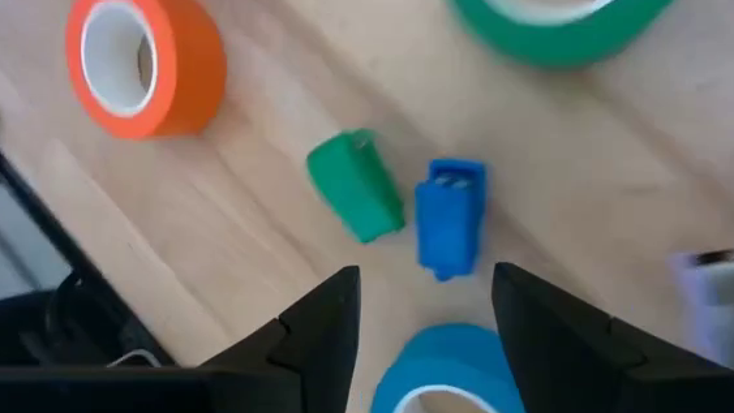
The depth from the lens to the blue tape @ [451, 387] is 13.8 cm.
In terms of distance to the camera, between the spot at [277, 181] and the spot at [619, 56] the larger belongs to the spot at [277, 181].
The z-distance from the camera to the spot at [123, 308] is 23.9 cm.
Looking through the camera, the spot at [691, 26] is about 10.8 cm away.
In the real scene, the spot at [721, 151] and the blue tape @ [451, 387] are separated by 10.6 cm, point to point.
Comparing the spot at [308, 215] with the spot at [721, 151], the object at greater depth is the spot at [308, 215].
